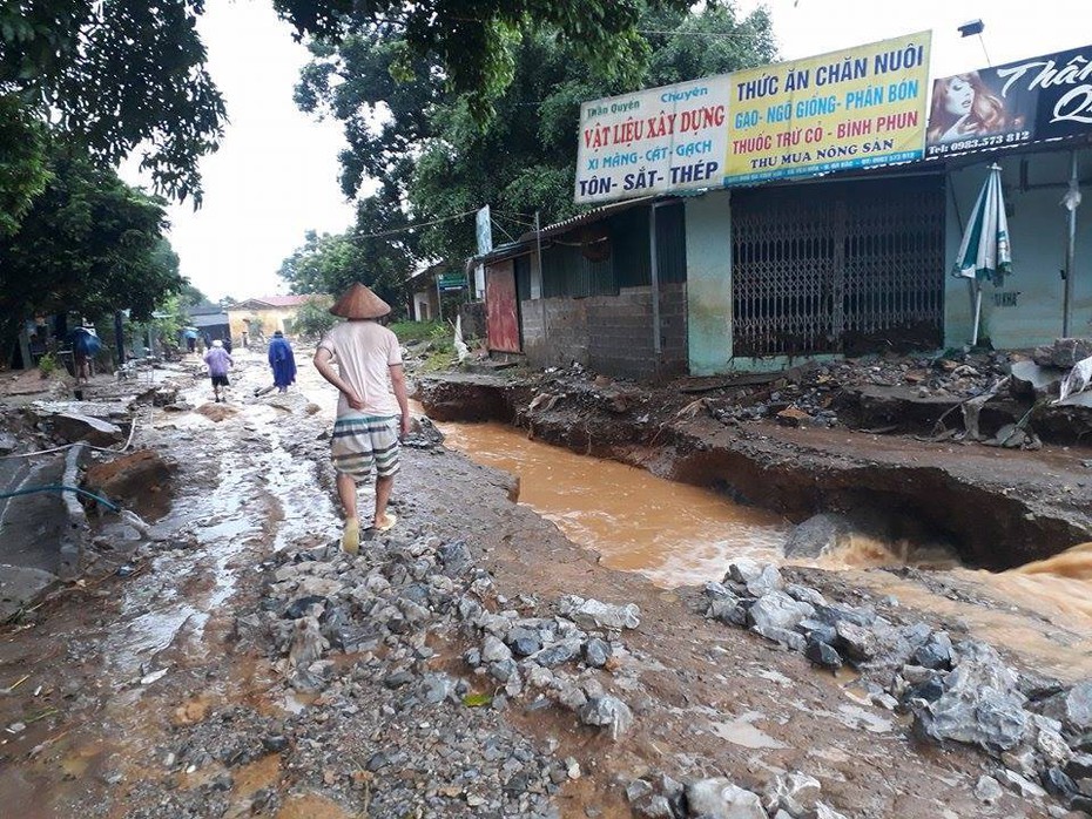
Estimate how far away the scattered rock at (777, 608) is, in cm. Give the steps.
Endpoints: (749, 608), (813, 613)
Real size ≈ 35.0 cm
Apparent size = √((813 − 749)² + (613 − 608)²) = 64 px
Focal length ≈ 670 px
Depth = focal length × real size ÷ apparent size = 670 × 35.0 ÷ 64 = 366.4 cm
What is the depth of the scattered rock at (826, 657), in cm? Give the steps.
Endpoints: (805, 646), (842, 664)
Real size ≈ 19.9 cm
Apparent size = √((842 − 805)² + (664 − 646)²) = 41 px
Depth = focal length × real size ÷ apparent size = 670 × 19.9 ÷ 41 = 325.2 cm
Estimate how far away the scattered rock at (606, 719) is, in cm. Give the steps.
Endpoints: (583, 705), (630, 727)
Real size ≈ 20.6 cm
Apparent size = √((630 − 583)² + (727 − 705)²) = 52 px
Depth = focal length × real size ÷ apparent size = 670 × 20.6 ÷ 52 = 265.4 cm
